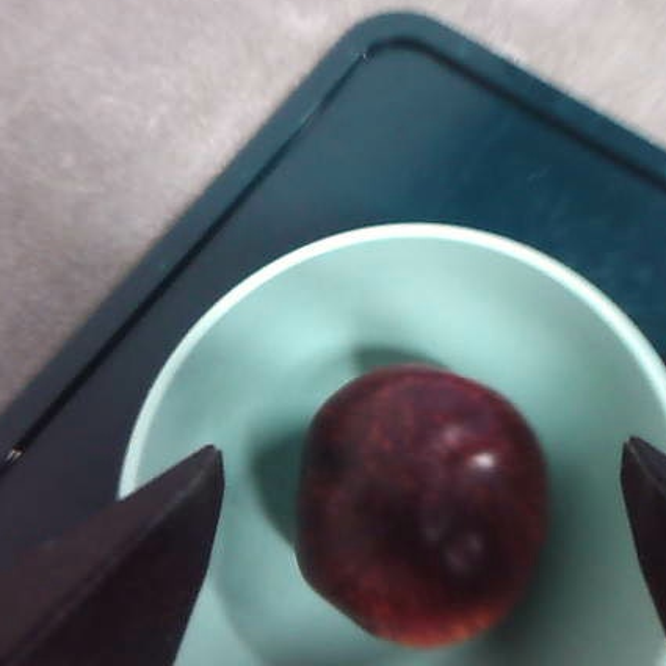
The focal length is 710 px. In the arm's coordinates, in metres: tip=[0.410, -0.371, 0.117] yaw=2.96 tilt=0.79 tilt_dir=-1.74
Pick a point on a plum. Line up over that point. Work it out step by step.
Plum: pixel (425, 503)
Where the gripper would land: (432, 487)
Gap right in the image ≈ -0.001 m
Gap up in the image ≈ -0.003 m
Image right, in the arm's axes = (cos(yaw), sin(yaw)) = (cos(2.96), sin(2.96)) = (-0.984, 0.181)
Image up, in the arm's axes = (-sin(yaw), cos(yaw)) = (-0.181, -0.984)
Move = gap right × image right + gap up × image up = -0.001 × (-0.984, 0.181) + (-0.003) × (-0.181, -0.984) = (0.002, 0.003) m
Target = tip + move = (0.410, -0.371) + (0.002, 0.003) = (0.412, -0.368) m
Length of the move = √(0.002² + 0.003²) = 0.004 m
Lined up already (within 0.02 m)? 0.004 < 0.02, so yes
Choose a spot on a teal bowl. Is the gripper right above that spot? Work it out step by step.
Teal bowl: pixel (571, 354)
Where the gripper would land: (432, 487)
Gap right in the image ≈ 0.037 m
Gap up in the image ≈ 0.038 m
Image right, in the arm's axes = (cos(yaw), sin(yaw)) = (cos(2.96), sin(2.96)) = (-0.984, 0.181)
Image up, in the arm's axes = (-sin(yaw), cos(yaw)) = (-0.181, -0.984)
Move = gap right × image right + gap up × image up = 0.037 × (-0.984, 0.181) + 0.038 × (-0.181, -0.984) = (-0.043, -0.031) m
Target = tip + move = (0.410, -0.371) + (-0.043, -0.031) = (0.367, -0.402) m
Length of the move = √((-0.043)² + (-0.031)²) = 0.053 m
Lined up (within 0.02 m)? 0.053 ≥ 0.02, so no
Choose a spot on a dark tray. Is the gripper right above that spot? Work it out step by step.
Dark tray: pixel (461, 133)
Where the gripper would land: (432, 487)
Gap right in the image ≈ 0.012 m
Gap up in the image ≈ 0.130 m
Image right, in the arm's axes = (cos(yaw), sin(yaw)) = (cos(2.96), sin(2.96)) = (-0.984, 0.181)
Image up, in the arm's axes = (-sin(yaw), cos(yaw)) = (-0.181, -0.984)
Move = gap right × image right + gap up × image up = 0.012 × (-0.984, 0.181) + 0.130 × (-0.181, -0.984) = (-0.035, -0.126) m
Target = tip + move = (0.410, -0.371) + (-0.035, -0.126) = (0.375, -0.497) m
Length of the move = √((-0.035)² + (-0.126)²) = 0.131 m
Lined up (within 0.02 m)? 0.131 ≥ 0.02, so no
